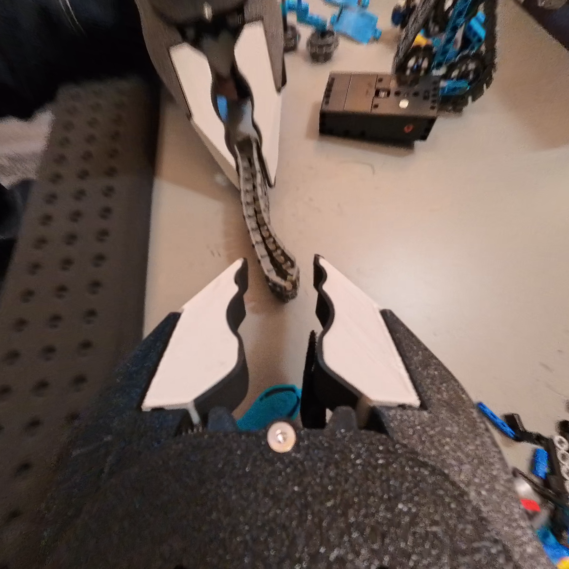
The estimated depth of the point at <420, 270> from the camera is 19.7 centimetres.
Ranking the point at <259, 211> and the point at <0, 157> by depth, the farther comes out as the point at <0, 157>.
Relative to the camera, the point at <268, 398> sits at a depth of 15.8 centimetres.
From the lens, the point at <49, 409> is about 14.6 centimetres away.
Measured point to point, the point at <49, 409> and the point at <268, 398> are 13.4 centimetres apart.
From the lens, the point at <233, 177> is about 20.4 centimetres away.
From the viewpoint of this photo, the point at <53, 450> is 13.9 centimetres away.
